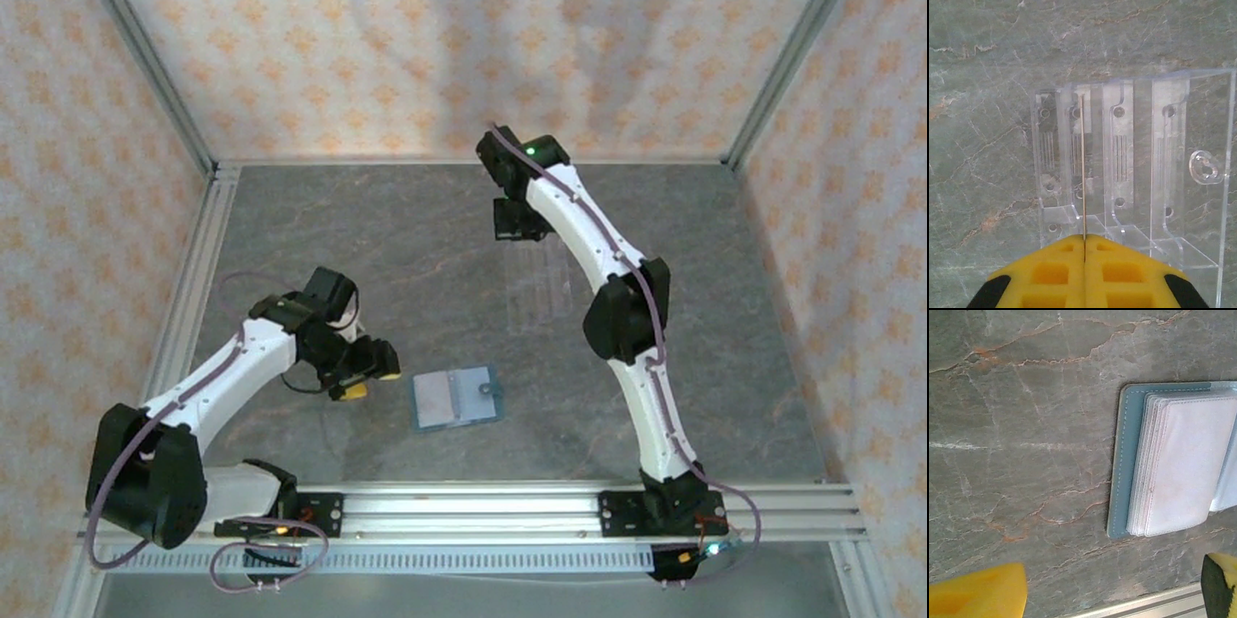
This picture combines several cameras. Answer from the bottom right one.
what's the forward distance to the card holder at (1187, 458) from the fingertips along the gripper's pointing direction
Answer:
92 millimetres
In which direction and by how much should the end effector translate sideways to align with the card holder at (1187, 458)?
Answer:
45 millimetres to the right
